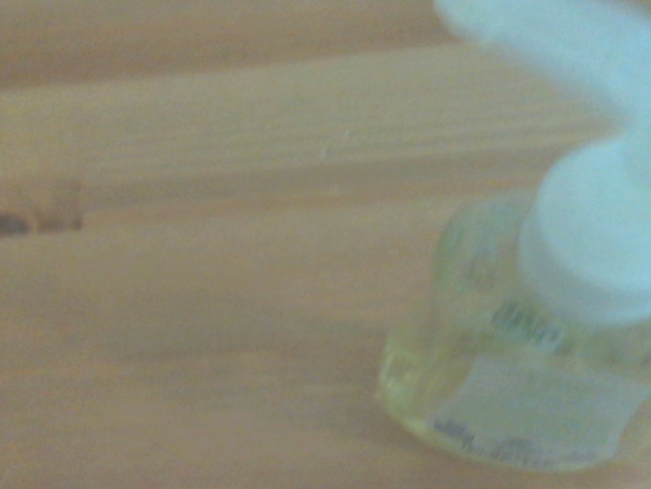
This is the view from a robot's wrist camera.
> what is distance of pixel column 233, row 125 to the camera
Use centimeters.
32.7 cm
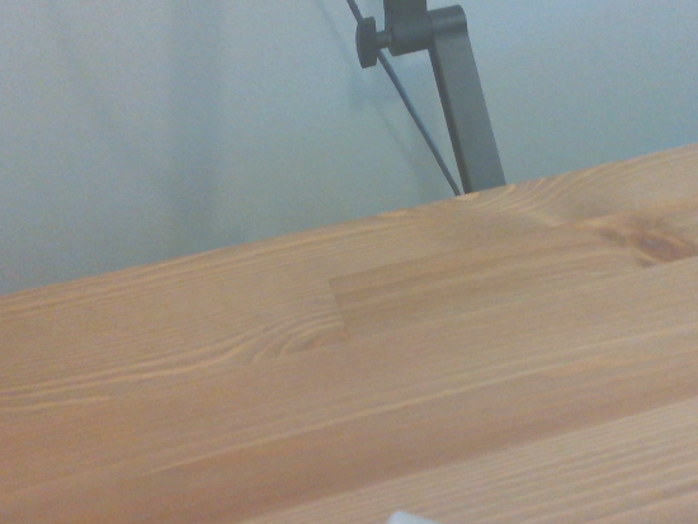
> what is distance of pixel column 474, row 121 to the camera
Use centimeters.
52.4 cm
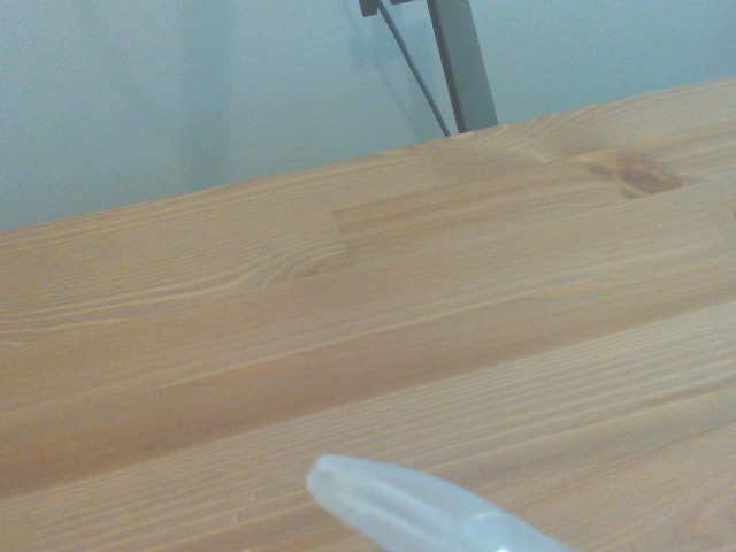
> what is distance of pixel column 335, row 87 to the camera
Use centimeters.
71.5 cm
